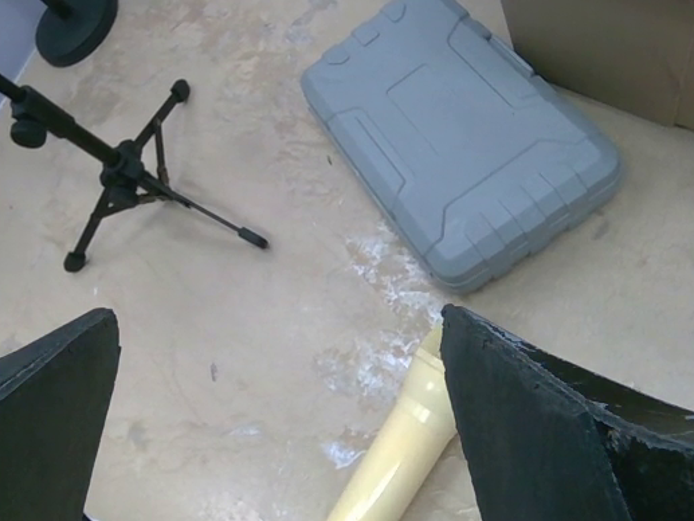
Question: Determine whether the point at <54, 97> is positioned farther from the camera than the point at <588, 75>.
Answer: yes

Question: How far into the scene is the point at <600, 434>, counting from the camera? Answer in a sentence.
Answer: The point at <600, 434> lies at roughly 0.081 m from the camera.

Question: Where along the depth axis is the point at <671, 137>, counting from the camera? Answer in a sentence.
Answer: Measured from the camera, the point at <671, 137> is 0.361 m away.

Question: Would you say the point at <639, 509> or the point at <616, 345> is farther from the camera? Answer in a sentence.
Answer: Of the point at <639, 509> and the point at <616, 345>, the camera is farther from the point at <616, 345>.

